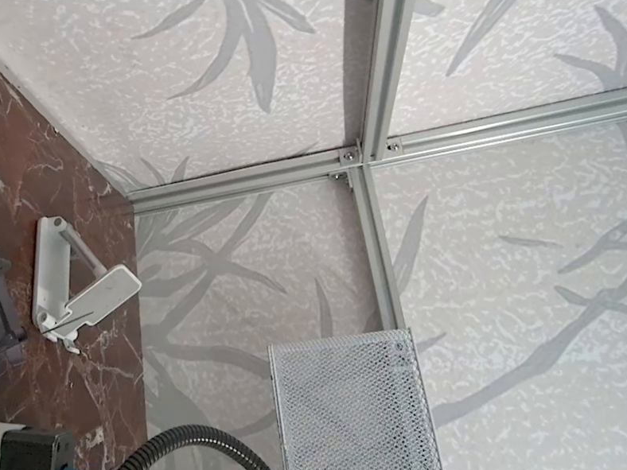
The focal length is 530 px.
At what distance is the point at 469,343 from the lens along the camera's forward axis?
0.84 meters

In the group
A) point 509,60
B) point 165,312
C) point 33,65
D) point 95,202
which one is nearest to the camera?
point 33,65

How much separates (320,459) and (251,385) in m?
0.14

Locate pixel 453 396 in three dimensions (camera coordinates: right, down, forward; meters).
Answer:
(0.170, 0.202, 0.818)

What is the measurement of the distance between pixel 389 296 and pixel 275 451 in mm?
264

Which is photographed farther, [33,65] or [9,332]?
[33,65]

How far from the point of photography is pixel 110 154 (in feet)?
2.44

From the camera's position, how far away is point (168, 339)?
0.84m

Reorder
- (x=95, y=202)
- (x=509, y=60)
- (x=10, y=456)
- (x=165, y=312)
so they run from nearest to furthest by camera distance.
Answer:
(x=10, y=456) < (x=95, y=202) < (x=509, y=60) < (x=165, y=312)

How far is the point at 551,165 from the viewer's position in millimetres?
900

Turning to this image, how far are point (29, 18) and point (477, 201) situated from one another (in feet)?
2.18

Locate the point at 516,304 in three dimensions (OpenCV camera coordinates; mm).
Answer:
(252, 88, 850)

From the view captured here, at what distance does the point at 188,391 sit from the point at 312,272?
0.26m

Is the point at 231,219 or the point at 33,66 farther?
the point at 231,219

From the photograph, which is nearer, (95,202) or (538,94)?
(95,202)

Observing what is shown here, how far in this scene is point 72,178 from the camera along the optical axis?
1.966 ft

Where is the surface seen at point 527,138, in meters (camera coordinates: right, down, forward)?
(0.287, -0.132, 0.910)

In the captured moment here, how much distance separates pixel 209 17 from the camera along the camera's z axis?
0.55m

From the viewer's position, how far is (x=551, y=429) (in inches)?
31.96

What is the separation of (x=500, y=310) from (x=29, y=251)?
2.094 feet

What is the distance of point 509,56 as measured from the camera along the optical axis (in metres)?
0.76

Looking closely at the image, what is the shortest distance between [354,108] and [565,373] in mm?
419

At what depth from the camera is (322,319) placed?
33.42 inches
